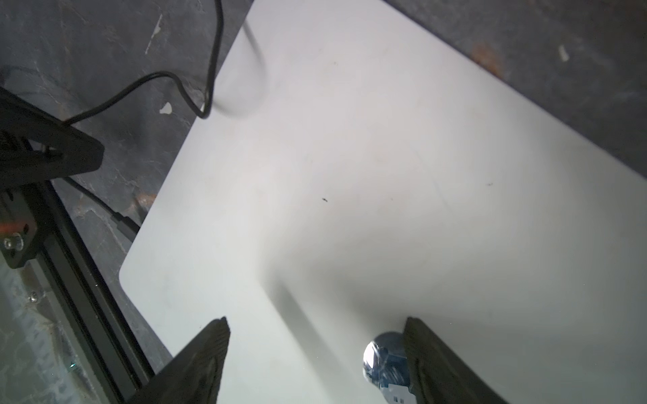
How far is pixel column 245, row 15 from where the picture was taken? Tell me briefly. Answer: Roughly 121 millimetres.
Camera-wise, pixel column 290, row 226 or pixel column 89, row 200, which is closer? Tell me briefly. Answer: Looks like pixel column 290, row 226.
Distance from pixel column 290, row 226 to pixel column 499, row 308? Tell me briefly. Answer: The distance is about 90 millimetres.
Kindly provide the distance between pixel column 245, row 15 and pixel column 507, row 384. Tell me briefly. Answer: Just about 198 millimetres.
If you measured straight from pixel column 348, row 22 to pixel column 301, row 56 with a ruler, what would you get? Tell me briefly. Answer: Just about 24 millimetres.
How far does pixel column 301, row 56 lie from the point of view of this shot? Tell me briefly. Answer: 104 millimetres from the camera.
